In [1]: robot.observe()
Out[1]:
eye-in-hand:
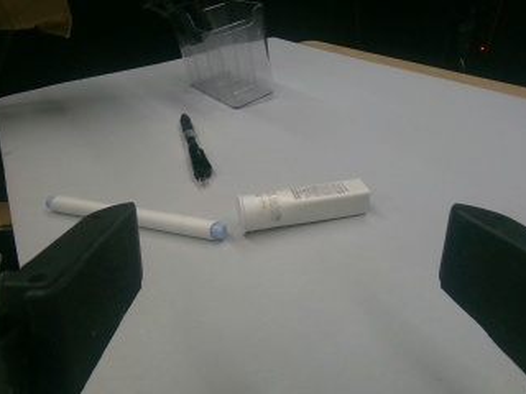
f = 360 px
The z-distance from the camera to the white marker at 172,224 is 9.4 inches.
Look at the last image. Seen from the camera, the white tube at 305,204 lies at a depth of 9.2 inches.
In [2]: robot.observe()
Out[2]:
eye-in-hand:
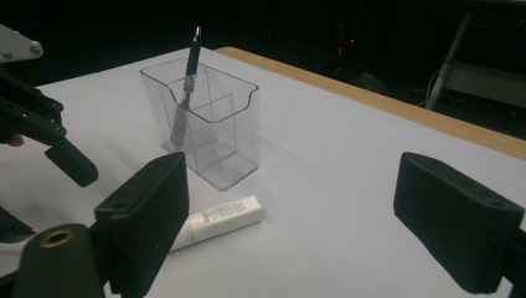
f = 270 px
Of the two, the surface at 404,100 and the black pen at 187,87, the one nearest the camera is the black pen at 187,87.
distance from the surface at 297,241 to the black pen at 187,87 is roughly 7.8 inches
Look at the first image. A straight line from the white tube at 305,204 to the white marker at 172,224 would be 3.5 inches long.
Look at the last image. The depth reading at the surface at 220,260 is 8.9 inches.
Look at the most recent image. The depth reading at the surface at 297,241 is 9.5 inches.
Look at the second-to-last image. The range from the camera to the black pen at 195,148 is 12.8 inches.
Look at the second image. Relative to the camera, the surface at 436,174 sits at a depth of 3.0 inches.
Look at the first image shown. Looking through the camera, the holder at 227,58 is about 16.0 inches away.
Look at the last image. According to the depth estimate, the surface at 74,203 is 10.7 inches from the camera.
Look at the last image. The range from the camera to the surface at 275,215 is 10.4 inches.
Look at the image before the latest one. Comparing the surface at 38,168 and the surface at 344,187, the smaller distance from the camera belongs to the surface at 344,187.
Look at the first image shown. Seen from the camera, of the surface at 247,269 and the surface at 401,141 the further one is the surface at 401,141.
